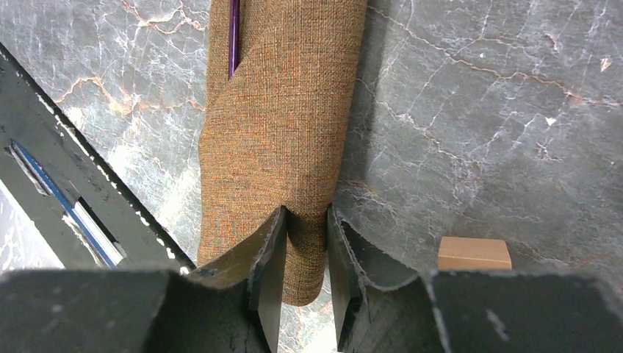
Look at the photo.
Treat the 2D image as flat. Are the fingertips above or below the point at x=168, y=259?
Above
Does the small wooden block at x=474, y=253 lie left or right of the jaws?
Right!
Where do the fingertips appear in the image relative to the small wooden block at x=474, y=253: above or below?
Above
